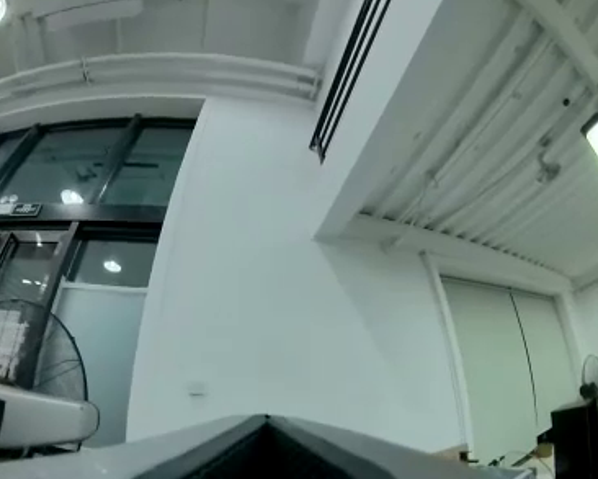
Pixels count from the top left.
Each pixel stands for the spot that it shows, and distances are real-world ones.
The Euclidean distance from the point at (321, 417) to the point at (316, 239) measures 132 centimetres.
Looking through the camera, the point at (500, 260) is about 268 centimetres away.
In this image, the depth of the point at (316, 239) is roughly 203 centimetres.
